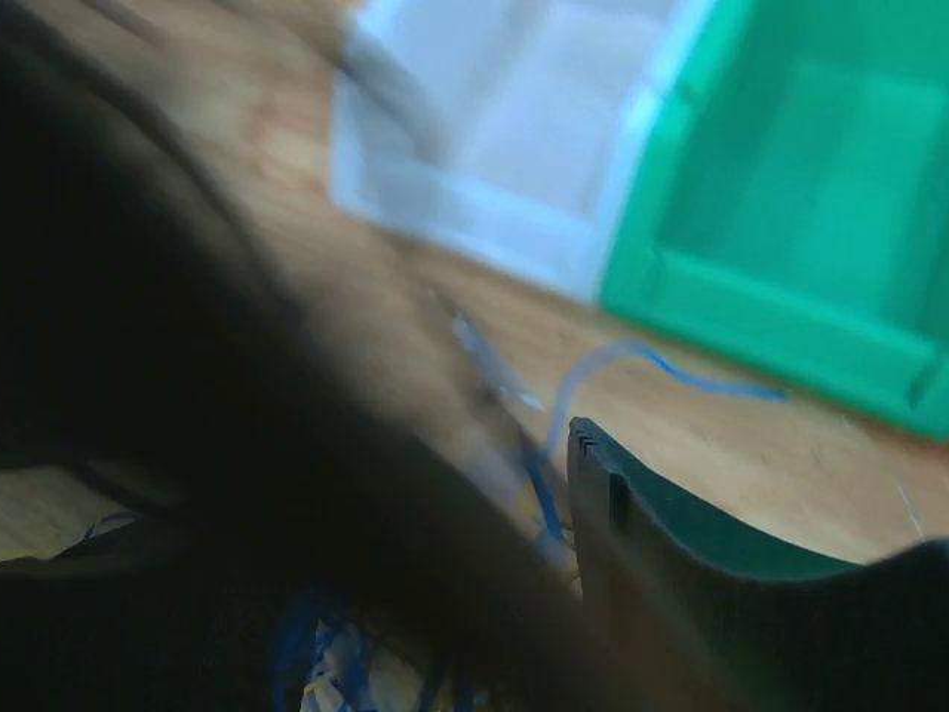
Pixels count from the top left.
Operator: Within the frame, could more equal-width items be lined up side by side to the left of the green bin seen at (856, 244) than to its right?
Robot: yes
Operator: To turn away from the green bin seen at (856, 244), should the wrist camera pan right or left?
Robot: left
